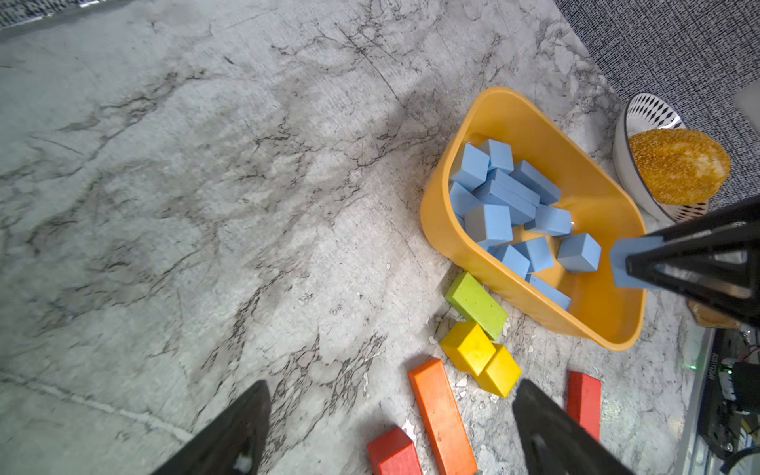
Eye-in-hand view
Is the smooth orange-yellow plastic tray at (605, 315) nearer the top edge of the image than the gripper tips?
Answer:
Yes.
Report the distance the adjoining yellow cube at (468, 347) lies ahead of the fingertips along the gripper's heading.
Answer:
To be level with the adjoining yellow cube at (468, 347), the gripper must still advance 9.4 cm.
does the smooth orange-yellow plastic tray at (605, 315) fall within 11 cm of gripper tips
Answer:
No
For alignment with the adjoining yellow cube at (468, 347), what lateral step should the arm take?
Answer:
Lining my fingers up with the adjoining yellow cube at (468, 347) takes a sideways move of 6.5 cm to the right.
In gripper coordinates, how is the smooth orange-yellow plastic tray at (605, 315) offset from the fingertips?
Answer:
The TCP reaches the smooth orange-yellow plastic tray at (605, 315) after a tool-frame translation of 21.8 cm to the right, 9.5 cm down and 14.5 cm forward.
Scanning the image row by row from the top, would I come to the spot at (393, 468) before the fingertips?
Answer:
No.
